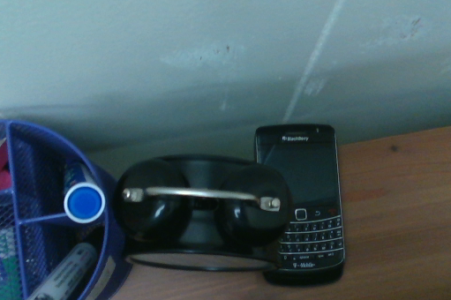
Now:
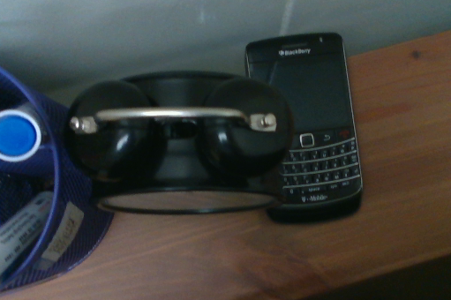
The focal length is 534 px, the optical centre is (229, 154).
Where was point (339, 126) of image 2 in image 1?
[328, 204]
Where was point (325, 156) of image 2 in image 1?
[315, 229]
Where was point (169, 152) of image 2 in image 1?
[193, 219]
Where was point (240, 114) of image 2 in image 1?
[253, 198]
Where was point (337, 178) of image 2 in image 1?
[324, 249]
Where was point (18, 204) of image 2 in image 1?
[57, 253]
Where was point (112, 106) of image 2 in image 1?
[156, 183]
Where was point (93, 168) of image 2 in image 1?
[134, 229]
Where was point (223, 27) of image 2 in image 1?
[238, 117]
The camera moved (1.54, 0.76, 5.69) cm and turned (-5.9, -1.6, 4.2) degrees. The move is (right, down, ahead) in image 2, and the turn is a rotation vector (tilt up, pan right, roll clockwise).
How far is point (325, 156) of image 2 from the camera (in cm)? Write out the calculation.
Match in image 1: (315, 229)
Lens distortion: small
With the camera's turn undone = (315, 229) rotated by (5.9, 1.6, -4.2) degrees = (333, 167)
Parallax in y = 167 − 156 = 11 px
Pixels from centre = 167 − 154 = 13 px
Depth = (focal length × move down − pixels from centre × move ahead) / parallax = (534 × 0.76 − 13 × 5.69) / 11 = (405.84 − 73.97) / 11 = 331.87 / 11 = 30.2 cm
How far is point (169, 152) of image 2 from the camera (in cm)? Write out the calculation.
Match in image 1: (193, 219)
Lens distortion: small
With the camera's turn undone = (193, 219) rotated by (5.9, 1.6, -4.2) degrees = (211, 166)
Parallax in x = 211 − 169 = 42 px
Pixels from centre = 211 − 229 = -18 px
Depth = (focal length × move right − pixels from centre × move ahead) / parallax = (534 × 1.54 − (-18) × 5.69) / 42 = (822.36 − (-102.42)) / 42 = 924.78 / 42 = 22.0 cm
